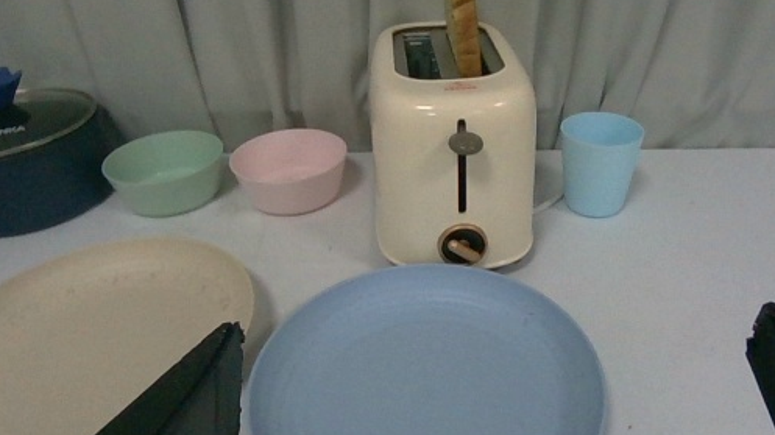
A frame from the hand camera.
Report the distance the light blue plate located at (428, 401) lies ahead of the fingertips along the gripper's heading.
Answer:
8.1 inches
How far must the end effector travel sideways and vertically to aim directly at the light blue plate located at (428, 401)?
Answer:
left 0.1 inches and down 10.1 inches
